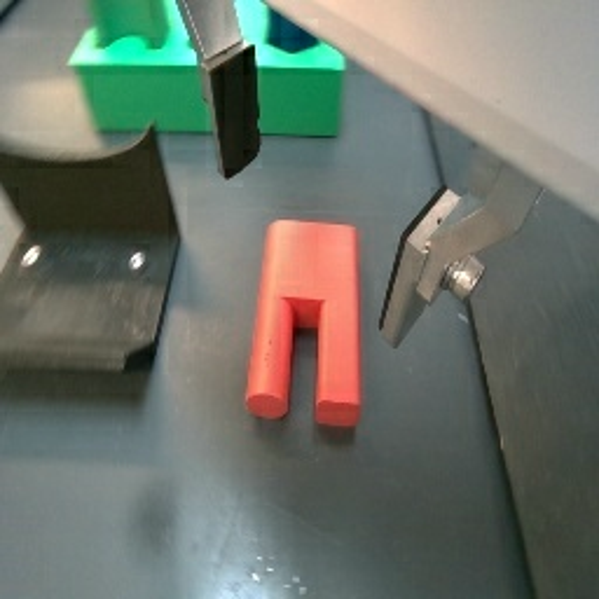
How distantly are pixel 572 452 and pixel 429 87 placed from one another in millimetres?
172

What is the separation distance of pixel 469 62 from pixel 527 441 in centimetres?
17.9

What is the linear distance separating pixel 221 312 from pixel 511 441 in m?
0.182

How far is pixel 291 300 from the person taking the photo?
226mm

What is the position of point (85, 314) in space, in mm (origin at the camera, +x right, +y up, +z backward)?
(-136, -8, -239)

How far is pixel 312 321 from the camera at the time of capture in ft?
0.770

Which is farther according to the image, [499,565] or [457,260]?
[499,565]

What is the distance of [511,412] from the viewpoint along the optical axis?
20.0 centimetres

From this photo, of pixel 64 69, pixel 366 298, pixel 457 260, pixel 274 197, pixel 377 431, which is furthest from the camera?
pixel 64 69

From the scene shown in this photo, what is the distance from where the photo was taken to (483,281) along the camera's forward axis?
240 millimetres

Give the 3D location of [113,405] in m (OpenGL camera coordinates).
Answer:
(-0.107, -0.048, -0.217)

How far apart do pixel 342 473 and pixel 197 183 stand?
0.212 meters

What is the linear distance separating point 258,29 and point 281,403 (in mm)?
264

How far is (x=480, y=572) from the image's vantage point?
17.8 cm

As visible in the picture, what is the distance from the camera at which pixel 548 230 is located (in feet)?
0.711

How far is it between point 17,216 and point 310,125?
23.8cm

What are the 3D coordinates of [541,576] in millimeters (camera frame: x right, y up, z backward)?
(115, -96, -167)

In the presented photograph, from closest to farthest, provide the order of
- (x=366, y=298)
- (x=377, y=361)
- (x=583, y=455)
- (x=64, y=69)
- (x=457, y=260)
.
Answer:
1. (x=457, y=260)
2. (x=583, y=455)
3. (x=377, y=361)
4. (x=366, y=298)
5. (x=64, y=69)

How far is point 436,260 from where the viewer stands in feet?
0.359

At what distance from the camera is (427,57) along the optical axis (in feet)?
0.221

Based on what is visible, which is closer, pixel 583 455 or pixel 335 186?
pixel 583 455

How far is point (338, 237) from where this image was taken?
9.75 inches

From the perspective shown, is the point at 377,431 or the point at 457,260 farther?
the point at 377,431
